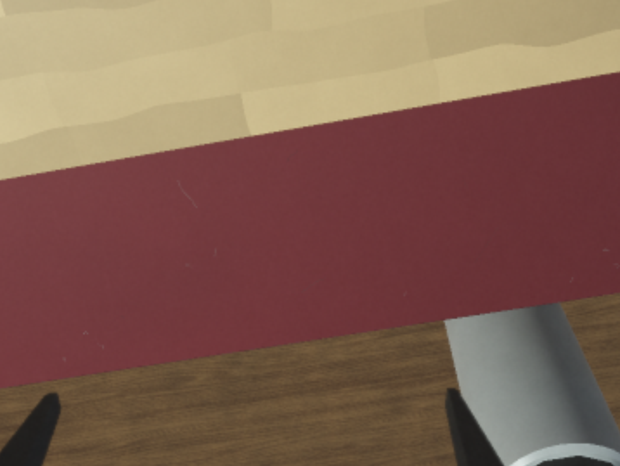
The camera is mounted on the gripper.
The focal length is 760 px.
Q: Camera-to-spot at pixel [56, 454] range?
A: Somewhere near 1.34 m.
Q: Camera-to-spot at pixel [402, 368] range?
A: Somewhere near 1.23 m.
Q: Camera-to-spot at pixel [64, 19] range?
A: Somewhere near 0.32 m.
